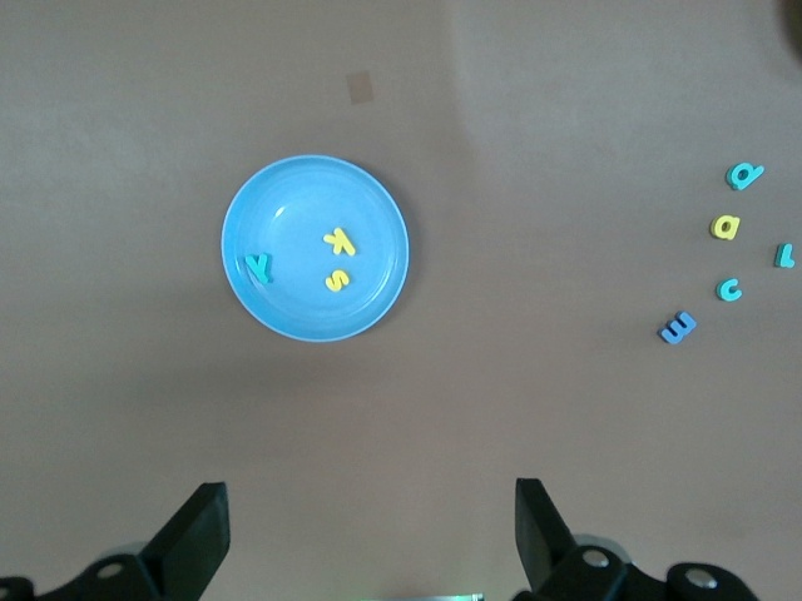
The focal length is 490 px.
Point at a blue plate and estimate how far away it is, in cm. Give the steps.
Pixel: (316, 241)
Edge pixels: (315, 155), (315, 341)
Apparent size = 341 - 155 = 186 px
Real size ≈ 19.8 cm
Depth = focal length · real size / apparent size = 490 · 19.8 / 186 = 52.2 cm
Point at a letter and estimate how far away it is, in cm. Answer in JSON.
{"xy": [724, 226], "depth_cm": 53.1}
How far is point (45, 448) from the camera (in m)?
0.593
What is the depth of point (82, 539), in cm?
62.4
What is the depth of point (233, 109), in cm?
50.1
